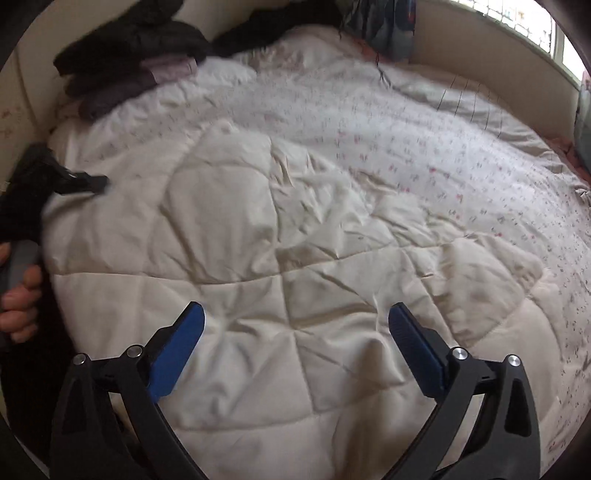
Measured in 3D, the distance from the point at (424, 122) to the point at (479, 222) is 32.9cm.
Measured in 3D, the distance from the point at (345, 164) to the point at (136, 382) is 33.6cm.
Measured in 3D, the distance from the point at (225, 93) to the point at (179, 129) is 18.8cm.
From the lens, the point at (479, 222) is about 25.3cm away.
The distance from the camera to the point at (179, 129) is 37.1cm.
The nearer to the camera, of the point at (136, 382) and the point at (424, 122), is the point at (136, 382).
The point at (225, 93) appears at a camera distance of 46.6cm.
The estimated depth of the point at (463, 180) from the camera is 30.7cm.
